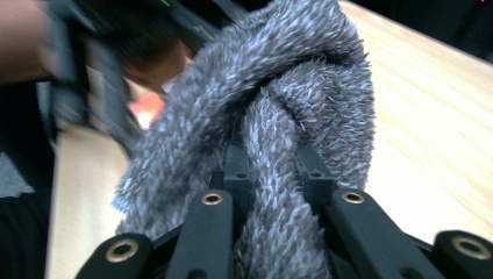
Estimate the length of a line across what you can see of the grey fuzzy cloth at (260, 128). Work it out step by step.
Physical size ~ 8.6 cm
Endpoints: (167, 96), (369, 166)
Apparent size = sqrt((369 - 167)**2 + (166 - 96)**2) = 214 px
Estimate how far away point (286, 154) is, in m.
0.082
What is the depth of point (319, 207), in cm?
7.5
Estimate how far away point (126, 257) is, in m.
0.055
